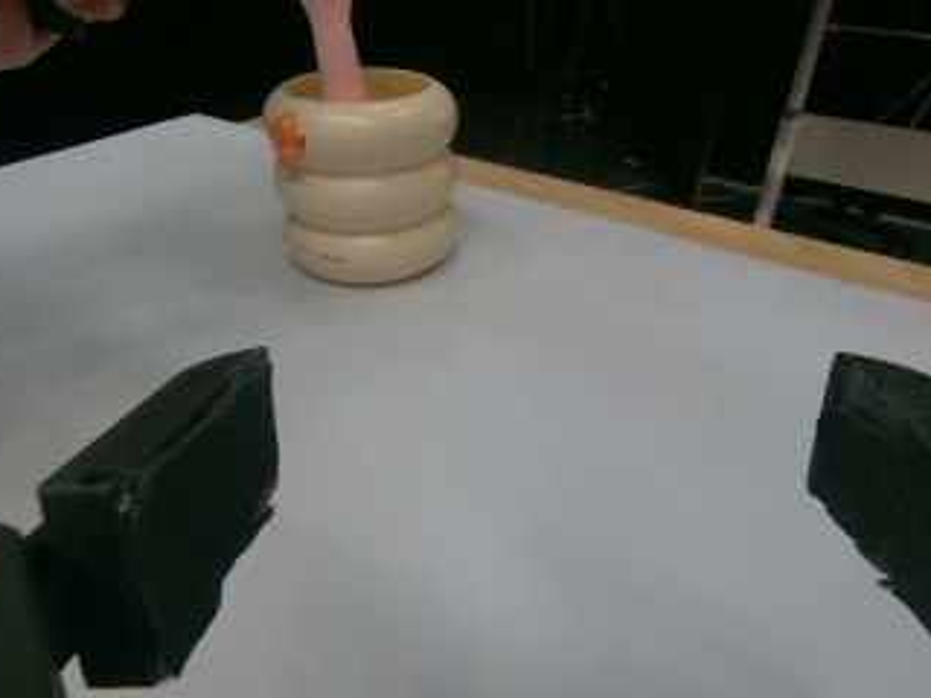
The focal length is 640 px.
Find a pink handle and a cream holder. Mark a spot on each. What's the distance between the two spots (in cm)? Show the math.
Pink handle: pixel (333, 68), depth ≈ 31.5 cm
Cream holder: pixel (365, 175), depth ≈ 31.9 cm
Offset across the image ≈ 5.5 cm
Depth offset = 31.9 - 31.5 = 0.4 cm
Distance = √(offset across the image² + depth offset²) = √(5.5² + 0.4²) = 5.5 cm
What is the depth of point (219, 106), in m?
0.998
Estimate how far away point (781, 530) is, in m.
0.221
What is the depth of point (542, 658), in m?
0.184
